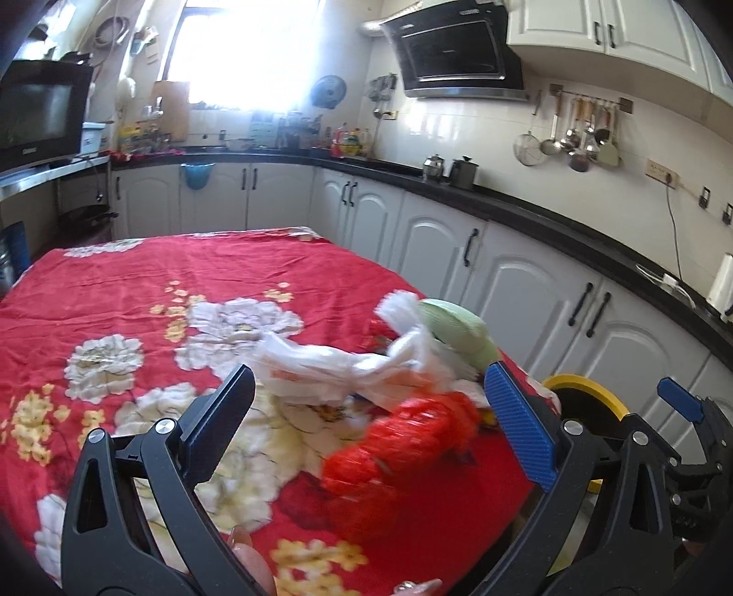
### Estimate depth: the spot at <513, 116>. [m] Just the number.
1.087

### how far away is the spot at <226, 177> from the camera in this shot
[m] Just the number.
1.348

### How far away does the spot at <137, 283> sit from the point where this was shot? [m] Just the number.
0.347

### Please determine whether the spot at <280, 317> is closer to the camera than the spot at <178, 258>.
Yes

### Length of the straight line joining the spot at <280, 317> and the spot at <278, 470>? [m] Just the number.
0.218

